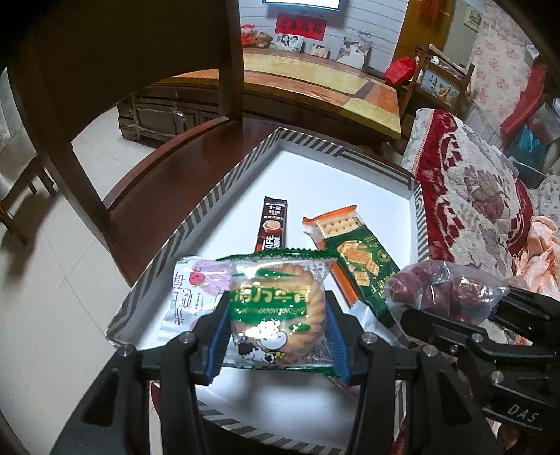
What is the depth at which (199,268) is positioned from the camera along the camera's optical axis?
0.542 ft

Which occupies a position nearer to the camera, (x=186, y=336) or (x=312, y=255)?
(x=186, y=336)

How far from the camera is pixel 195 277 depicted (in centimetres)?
16.1

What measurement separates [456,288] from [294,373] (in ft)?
0.420

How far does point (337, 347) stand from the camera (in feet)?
0.269

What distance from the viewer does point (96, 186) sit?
79.1 cm

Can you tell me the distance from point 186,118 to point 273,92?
43.8 centimetres

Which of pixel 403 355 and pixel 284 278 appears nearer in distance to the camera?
pixel 403 355

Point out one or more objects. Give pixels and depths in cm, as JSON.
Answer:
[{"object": "low wooden table", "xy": [314, 84], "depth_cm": 54.1}, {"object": "dark wooden chair seat", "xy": [168, 167], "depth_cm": 27.0}, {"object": "dark coffee stick", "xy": [273, 224], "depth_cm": 20.1}, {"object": "bag", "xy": [441, 290], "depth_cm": 8.6}, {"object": "white tray", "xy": [314, 167], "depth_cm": 28.8}]

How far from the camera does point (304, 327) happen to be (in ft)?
0.304

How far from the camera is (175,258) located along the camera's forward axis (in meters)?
0.173

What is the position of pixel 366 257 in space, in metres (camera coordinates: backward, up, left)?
(-0.174, -0.014, -0.077)

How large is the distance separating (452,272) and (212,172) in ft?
0.923

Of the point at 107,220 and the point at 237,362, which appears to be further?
the point at 107,220

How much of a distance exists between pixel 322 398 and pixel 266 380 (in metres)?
0.048

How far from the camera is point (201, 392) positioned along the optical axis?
12.4 centimetres

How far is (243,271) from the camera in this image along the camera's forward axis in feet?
0.343

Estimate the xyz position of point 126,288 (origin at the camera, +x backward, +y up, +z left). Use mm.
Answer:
(-561, -155, 488)
